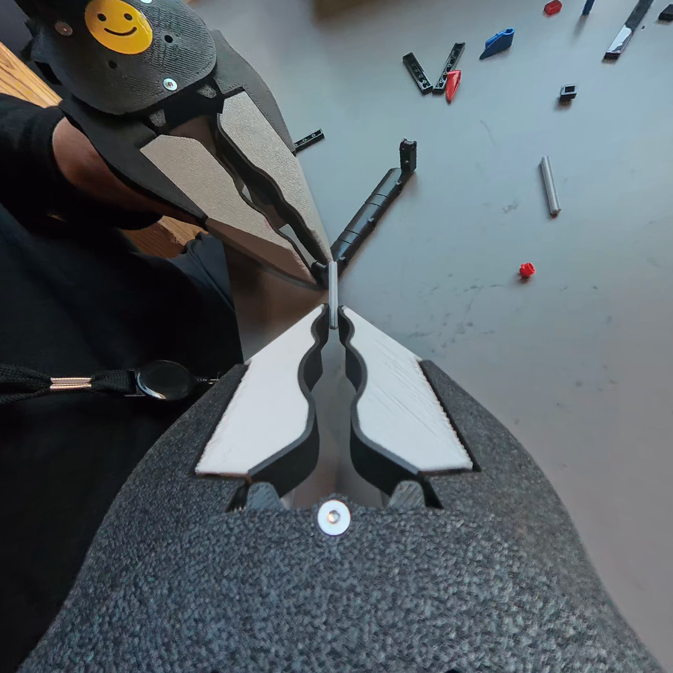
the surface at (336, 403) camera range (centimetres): 16
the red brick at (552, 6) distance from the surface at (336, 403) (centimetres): 31
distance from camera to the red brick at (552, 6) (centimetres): 20
